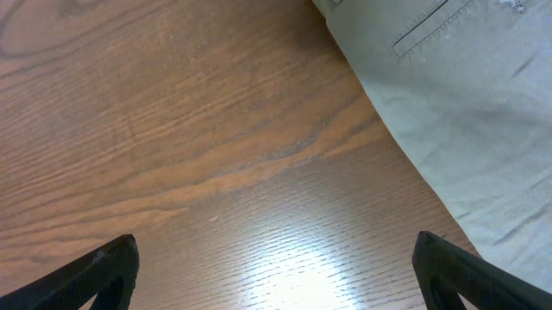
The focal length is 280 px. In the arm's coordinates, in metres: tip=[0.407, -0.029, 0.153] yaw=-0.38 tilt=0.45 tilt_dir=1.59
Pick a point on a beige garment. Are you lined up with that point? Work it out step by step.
Beige garment: pixel (470, 146)
Where the gripper would land: (307, 189)
Gap right in the image ≈ 0.123 m
Gap up in the image ≈ 0.039 m
Image right, in the arm's axes = (cos(yaw), sin(yaw)) = (cos(-0.38), sin(-0.38)) = (0.929, -0.371)
Image up, in the arm's axes = (-sin(yaw), cos(yaw)) = (0.371, 0.929)
Move = gap right × image right + gap up × image up = 0.123 × (0.929, -0.371) + 0.039 × (0.371, 0.929) = (0.129, -0.009) m
New position = tip + move = (0.407, -0.029) + (0.129, -0.009) = (0.536, -0.038) m
Length of the move = √(0.129² + (-0.009)²) = 0.129 m
Lined up (within 0.02 m)? 0.129 ≥ 0.02, so no
